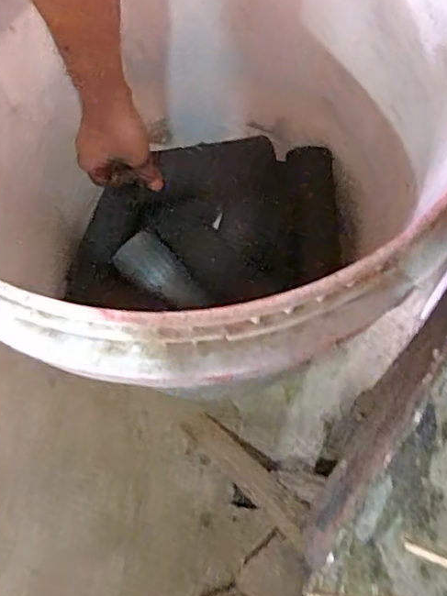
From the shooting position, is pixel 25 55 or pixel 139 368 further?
pixel 25 55

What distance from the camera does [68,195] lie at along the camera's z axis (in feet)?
2.151

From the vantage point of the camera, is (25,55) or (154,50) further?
(154,50)

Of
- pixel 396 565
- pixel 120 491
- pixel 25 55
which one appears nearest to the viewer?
pixel 396 565

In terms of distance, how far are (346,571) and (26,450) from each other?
517mm

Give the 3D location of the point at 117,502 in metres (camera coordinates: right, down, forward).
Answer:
(-0.116, 0.216, 0.654)

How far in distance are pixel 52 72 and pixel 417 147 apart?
346 mm

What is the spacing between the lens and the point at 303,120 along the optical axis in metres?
0.666

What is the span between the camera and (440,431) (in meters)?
0.237

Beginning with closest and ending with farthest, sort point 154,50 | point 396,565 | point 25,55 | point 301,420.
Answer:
point 396,565 → point 25,55 → point 154,50 → point 301,420

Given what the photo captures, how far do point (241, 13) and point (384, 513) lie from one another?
1.548ft

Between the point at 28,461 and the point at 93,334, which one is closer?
the point at 93,334

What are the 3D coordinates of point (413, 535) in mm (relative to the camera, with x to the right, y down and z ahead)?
(71, 87, 230)

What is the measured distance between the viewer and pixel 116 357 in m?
0.307

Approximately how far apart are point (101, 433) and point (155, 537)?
0.422 ft

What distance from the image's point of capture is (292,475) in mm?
622

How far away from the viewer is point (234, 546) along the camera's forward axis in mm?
642

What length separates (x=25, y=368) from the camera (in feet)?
2.317

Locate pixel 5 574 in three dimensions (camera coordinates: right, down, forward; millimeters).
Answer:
(-218, 271, 614)

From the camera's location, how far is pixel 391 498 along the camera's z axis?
23.3 cm

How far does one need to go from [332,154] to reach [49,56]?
33.3cm

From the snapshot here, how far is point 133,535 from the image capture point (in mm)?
638

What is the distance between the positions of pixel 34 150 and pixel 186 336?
359mm
